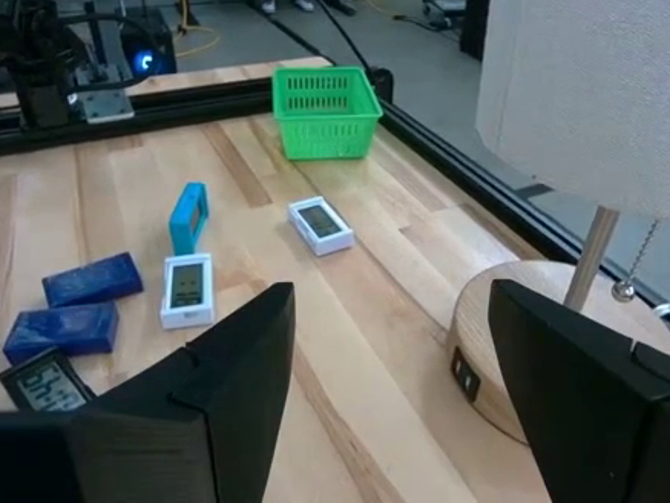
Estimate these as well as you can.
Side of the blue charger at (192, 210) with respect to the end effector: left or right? left
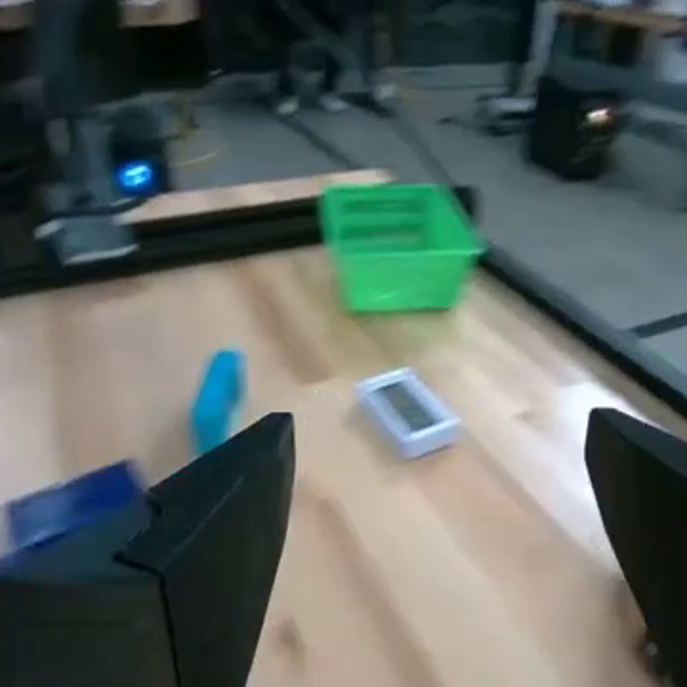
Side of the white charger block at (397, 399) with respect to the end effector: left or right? left
